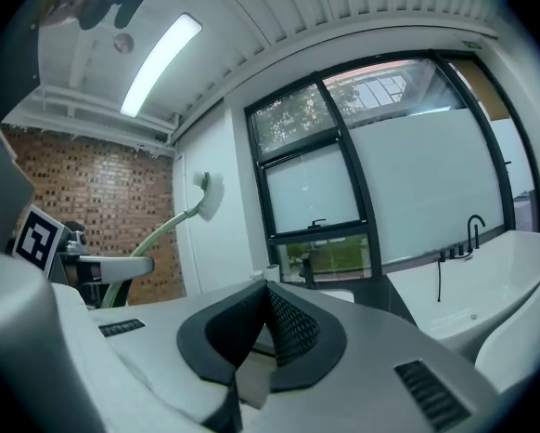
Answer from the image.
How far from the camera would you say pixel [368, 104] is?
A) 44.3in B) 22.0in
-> A
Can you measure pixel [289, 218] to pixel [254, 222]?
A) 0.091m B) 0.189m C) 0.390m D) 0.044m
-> C
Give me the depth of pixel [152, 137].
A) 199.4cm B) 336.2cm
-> A
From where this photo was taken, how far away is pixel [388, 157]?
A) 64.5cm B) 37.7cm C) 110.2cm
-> C
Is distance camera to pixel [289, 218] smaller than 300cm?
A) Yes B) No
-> A
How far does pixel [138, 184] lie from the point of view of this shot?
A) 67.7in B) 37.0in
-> A
